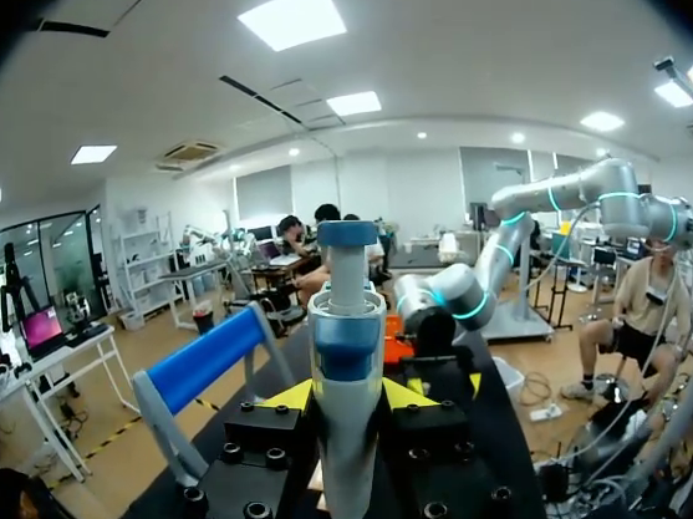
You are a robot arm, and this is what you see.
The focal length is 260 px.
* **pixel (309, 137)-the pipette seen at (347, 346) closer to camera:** The pipette seen at (347, 346).
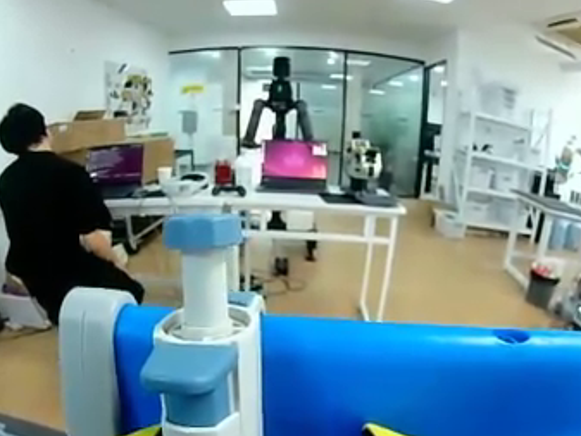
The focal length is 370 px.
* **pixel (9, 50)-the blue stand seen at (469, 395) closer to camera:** The blue stand seen at (469, 395).
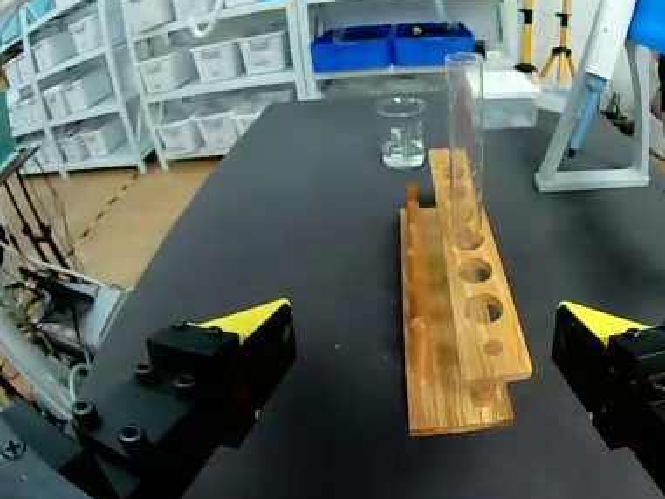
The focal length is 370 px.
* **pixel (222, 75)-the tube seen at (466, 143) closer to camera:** The tube seen at (466, 143).
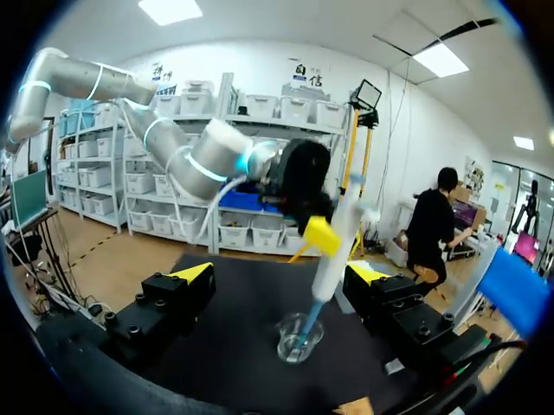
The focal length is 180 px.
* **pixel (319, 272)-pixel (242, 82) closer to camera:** Pixel (319, 272).
